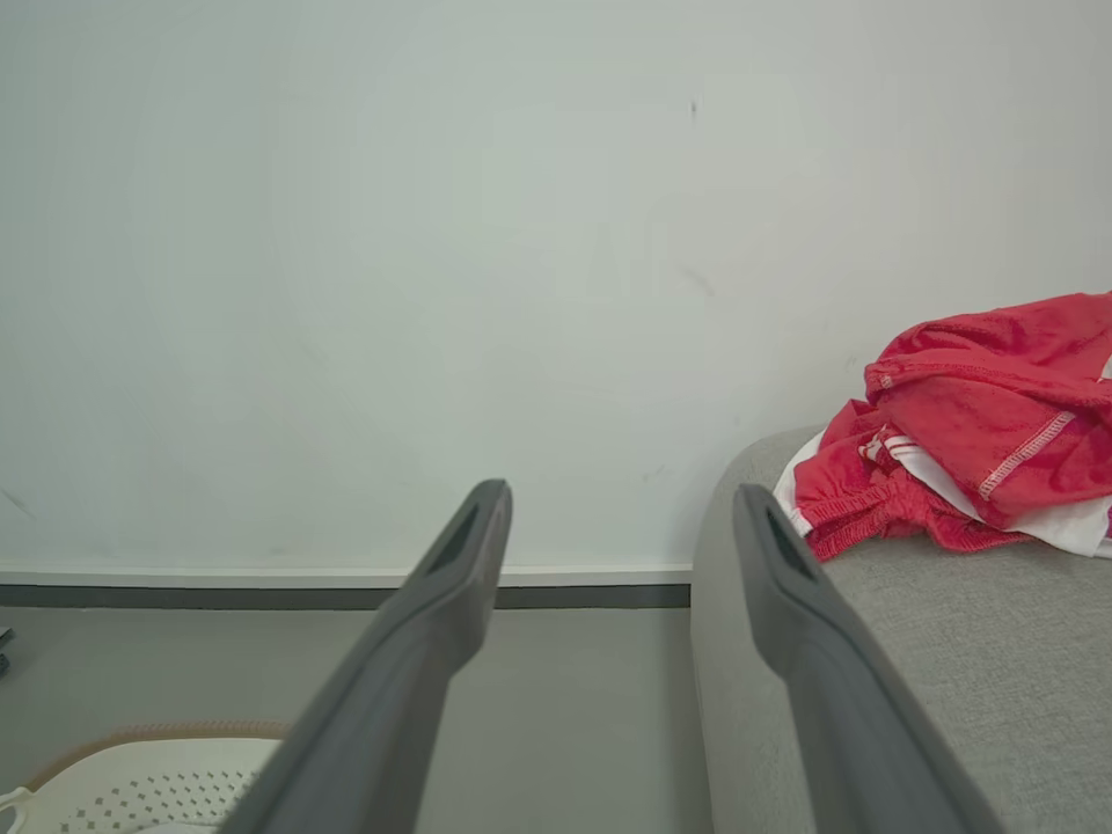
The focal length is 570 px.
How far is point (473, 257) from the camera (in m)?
0.56
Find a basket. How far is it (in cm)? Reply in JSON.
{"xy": [159, 777], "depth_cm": 46.1}
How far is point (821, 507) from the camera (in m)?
0.34
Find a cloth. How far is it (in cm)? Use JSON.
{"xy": [1003, 447], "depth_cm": 30.7}
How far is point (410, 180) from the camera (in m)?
0.53
